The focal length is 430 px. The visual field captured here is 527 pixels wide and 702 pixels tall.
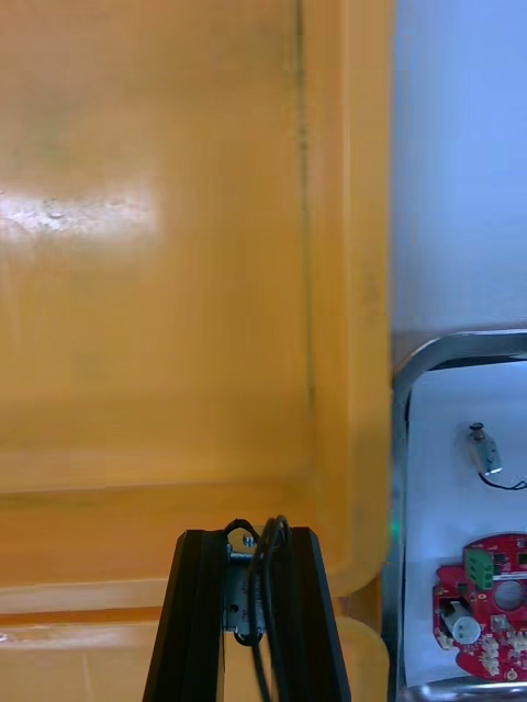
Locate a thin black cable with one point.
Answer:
[264,570]

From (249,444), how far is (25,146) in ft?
0.614

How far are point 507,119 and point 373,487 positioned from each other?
18.2 centimetres

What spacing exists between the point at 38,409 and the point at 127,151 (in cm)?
14.3

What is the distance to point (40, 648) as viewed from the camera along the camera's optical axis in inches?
7.51

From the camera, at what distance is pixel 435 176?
20.8 centimetres

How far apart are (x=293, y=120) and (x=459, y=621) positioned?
278 millimetres

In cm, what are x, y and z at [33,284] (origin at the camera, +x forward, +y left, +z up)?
(21.8, 11.1, 2.8)

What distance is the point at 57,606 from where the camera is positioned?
0.605 feet

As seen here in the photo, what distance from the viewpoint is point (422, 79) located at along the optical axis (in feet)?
0.651

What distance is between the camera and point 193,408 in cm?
23.4

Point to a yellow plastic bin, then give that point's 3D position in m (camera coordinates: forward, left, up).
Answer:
[164, 273], at (0.217, 0.045, 0.034)

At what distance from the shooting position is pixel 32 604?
0.604 ft

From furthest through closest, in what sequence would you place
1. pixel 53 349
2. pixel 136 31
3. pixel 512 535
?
pixel 512 535 > pixel 53 349 > pixel 136 31

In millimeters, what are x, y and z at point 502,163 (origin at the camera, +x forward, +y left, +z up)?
(207, -121, 86)

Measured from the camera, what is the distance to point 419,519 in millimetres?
247

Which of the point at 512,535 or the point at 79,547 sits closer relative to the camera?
the point at 79,547

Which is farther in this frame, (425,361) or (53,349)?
(53,349)

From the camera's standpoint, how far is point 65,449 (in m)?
0.239
